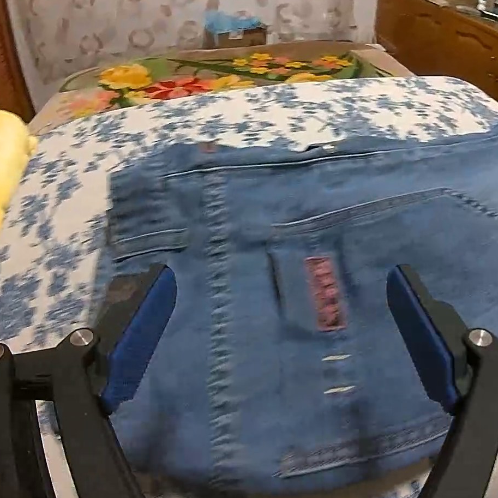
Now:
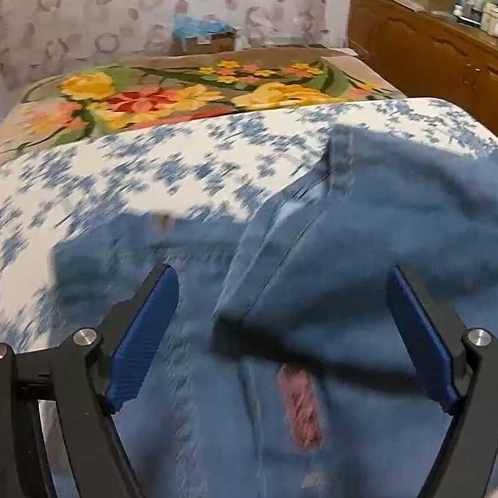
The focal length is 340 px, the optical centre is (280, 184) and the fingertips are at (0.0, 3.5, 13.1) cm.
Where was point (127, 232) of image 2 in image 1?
[177, 157]
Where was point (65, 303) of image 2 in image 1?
[119, 221]
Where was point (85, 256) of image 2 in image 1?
[140, 177]
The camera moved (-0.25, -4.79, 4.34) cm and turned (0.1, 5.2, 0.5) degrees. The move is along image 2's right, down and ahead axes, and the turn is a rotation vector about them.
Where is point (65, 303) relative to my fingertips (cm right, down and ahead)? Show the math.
In image 1: (119, 221)
Lens distortion: too large to triangulate
Estimated depth ≈ 16.1 cm
Right of the camera ≈ -12.7 cm
Down from the camera ≈ 7.0 cm
From the fingertips = (right, down, depth) - fingertips = (-12.7, 7.0, 16.1) - (0.0, 3.5, 13.1) = (-12.7, 3.5, 3.0) cm
Between the fingers? no
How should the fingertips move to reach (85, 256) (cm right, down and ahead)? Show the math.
In image 1: (140, 177)
Lens distortion: too large to triangulate
Estimated depth ≈ 18.0 cm
Right of the camera ≈ -11.9 cm
Down from the camera ≈ 4.4 cm
From the fingertips = (right, down, depth) - fingertips = (-11.9, 4.4, 18.0) - (0.0, 3.5, 13.1) = (-11.9, 0.9, 4.9) cm
Between the fingers? no
